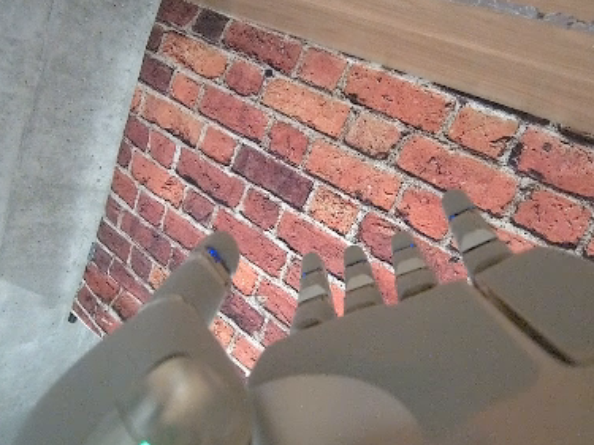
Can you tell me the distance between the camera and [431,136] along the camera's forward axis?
0.560m

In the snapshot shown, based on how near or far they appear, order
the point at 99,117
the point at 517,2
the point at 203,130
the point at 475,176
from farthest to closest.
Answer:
1. the point at 99,117
2. the point at 203,130
3. the point at 475,176
4. the point at 517,2

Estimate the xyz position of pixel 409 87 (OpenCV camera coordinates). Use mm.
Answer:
(186, -204, 577)

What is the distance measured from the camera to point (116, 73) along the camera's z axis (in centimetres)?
91.7

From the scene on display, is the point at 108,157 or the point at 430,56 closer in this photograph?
the point at 430,56

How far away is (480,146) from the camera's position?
1.735 ft

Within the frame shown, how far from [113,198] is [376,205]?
27.27 inches

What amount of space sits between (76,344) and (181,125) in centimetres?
83.6

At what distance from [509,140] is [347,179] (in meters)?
0.254

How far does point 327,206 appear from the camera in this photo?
64.3cm

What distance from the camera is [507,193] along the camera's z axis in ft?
1.684

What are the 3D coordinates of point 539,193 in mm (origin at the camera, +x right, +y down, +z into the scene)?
(349, -38, 496)

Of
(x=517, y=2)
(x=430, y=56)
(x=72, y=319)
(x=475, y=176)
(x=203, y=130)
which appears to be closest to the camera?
(x=517, y=2)

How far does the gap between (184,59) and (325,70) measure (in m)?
0.344

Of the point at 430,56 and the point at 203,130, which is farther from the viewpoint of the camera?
the point at 203,130

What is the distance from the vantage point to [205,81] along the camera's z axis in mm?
767

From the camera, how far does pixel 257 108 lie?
2.326 ft

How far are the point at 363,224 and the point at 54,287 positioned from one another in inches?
36.77

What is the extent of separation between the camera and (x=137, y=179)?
0.877 metres

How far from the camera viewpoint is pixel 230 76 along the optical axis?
2.421 feet

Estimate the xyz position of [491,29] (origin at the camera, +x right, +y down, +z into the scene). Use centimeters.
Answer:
(18.4, -16.8, 32.7)

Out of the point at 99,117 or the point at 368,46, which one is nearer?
the point at 368,46

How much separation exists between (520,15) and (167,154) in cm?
72.3
